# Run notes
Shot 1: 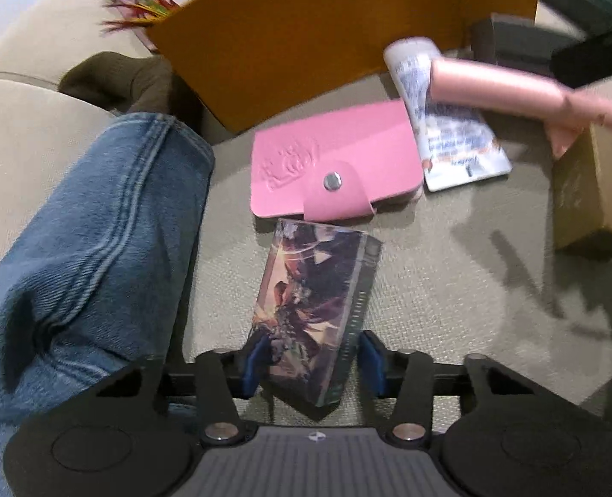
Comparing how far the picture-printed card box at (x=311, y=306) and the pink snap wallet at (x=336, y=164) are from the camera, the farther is the pink snap wallet.
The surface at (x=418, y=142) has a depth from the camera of 184 mm.
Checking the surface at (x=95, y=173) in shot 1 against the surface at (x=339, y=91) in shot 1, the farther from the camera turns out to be the surface at (x=339, y=91) in shot 1.
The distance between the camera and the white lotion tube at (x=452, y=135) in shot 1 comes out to 175 mm.
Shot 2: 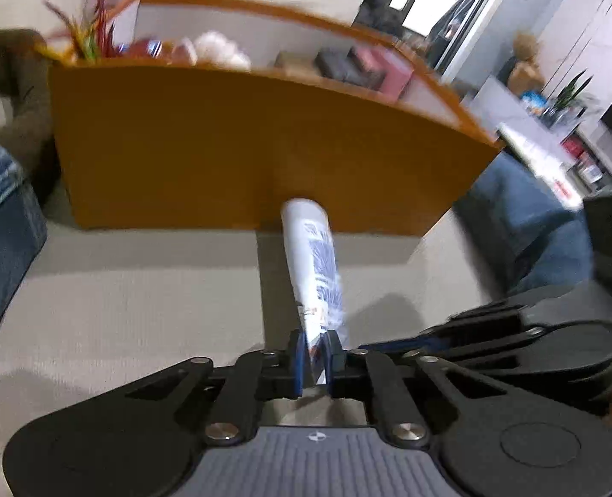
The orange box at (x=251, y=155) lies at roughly 181 mm from the camera.
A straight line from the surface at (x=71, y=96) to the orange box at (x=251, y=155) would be 111 mm long.
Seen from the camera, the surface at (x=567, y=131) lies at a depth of 1742 mm.
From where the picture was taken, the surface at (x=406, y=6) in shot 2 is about 2908 mm away.
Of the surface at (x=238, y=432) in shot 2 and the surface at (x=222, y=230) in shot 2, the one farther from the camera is the surface at (x=222, y=230) in shot 2.
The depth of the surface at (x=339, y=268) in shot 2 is 245 mm.
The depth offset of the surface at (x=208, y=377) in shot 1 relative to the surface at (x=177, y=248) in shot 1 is -108 mm.
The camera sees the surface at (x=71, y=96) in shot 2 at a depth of 115 mm.
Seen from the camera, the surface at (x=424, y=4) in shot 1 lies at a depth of 172 mm.
